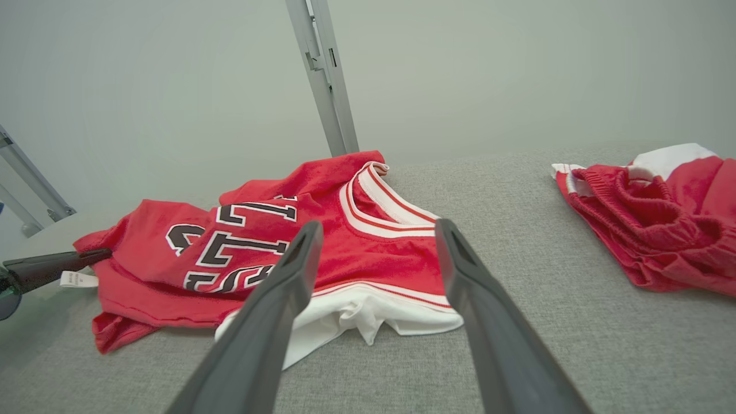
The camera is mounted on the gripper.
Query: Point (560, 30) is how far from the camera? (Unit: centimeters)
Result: Approximately 50cm.
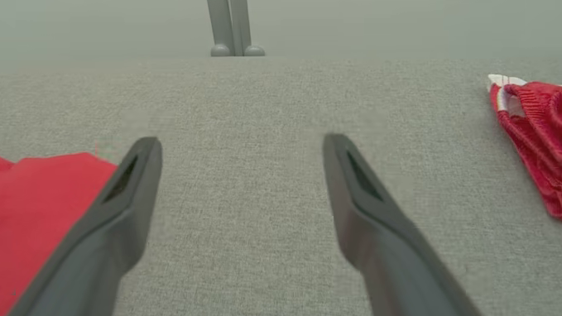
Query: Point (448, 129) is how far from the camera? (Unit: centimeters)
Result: Approximately 34cm.
